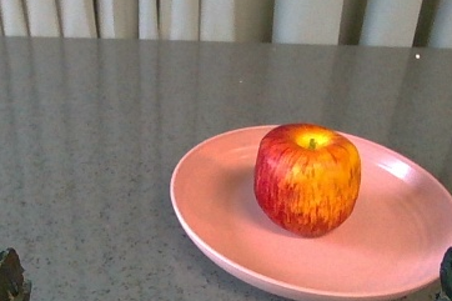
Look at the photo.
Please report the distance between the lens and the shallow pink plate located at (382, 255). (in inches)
12.8 in.

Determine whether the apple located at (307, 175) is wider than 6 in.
No.

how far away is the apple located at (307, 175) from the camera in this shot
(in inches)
12.0 in.

